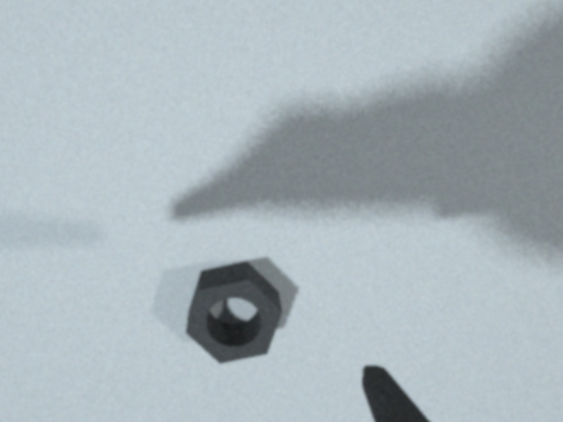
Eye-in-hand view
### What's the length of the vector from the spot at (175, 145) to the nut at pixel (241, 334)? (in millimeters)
about 62 mm

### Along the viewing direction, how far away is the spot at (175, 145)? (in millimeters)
about 180 mm

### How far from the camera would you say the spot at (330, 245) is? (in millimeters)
about 195 mm

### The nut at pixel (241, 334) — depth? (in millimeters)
about 196 mm

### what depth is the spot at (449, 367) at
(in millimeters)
about 214 mm

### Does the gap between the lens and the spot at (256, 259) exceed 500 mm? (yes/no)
no

